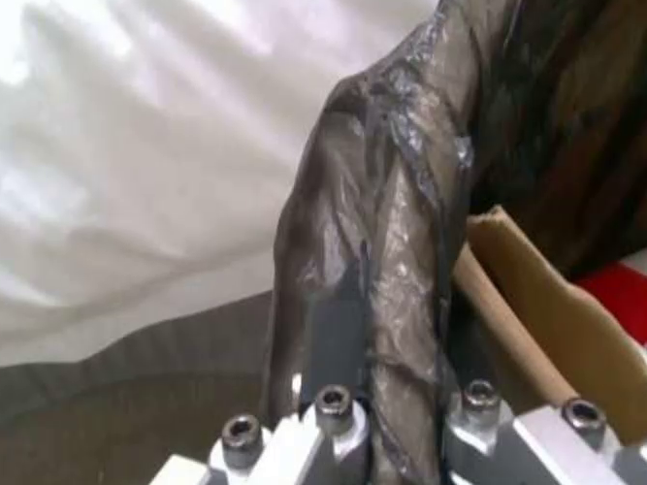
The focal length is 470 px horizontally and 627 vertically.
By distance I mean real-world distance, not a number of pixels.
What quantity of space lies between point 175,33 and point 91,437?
0.511m

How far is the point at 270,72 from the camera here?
27.8 cm

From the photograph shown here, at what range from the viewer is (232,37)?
268 mm

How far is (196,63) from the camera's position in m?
0.271

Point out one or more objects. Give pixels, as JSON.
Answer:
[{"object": "folded dark bag", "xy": [389, 327]}]

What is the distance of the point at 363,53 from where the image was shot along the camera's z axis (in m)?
0.283

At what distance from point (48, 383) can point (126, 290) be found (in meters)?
0.378

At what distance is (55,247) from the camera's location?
310 millimetres

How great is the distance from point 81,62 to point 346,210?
199 millimetres

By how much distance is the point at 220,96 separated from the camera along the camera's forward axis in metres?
0.279

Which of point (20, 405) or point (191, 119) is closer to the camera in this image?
point (191, 119)

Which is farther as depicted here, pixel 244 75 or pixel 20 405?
pixel 20 405

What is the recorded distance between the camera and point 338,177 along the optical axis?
14.0 cm

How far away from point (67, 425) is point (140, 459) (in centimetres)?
12.3

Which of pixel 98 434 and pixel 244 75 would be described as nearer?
pixel 244 75

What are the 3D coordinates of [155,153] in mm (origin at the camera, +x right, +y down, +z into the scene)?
(-100, -39, 289)

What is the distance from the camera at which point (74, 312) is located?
0.342 metres

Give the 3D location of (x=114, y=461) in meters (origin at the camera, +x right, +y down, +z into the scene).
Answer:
(-0.265, 0.210, 0.604)
